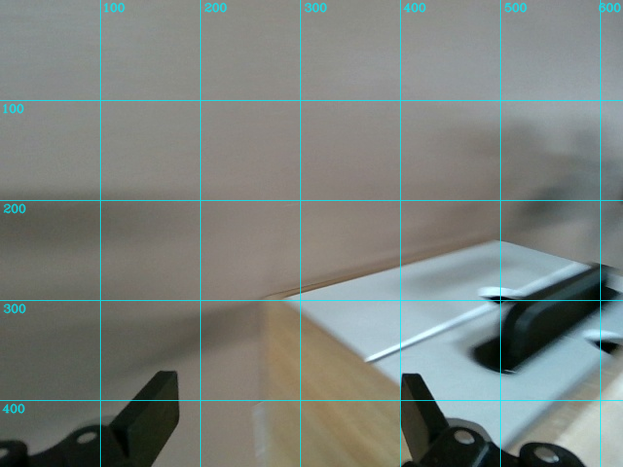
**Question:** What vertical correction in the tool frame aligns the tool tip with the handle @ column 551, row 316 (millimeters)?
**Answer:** 5 mm up

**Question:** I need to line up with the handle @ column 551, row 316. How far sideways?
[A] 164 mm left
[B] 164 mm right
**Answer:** [B]

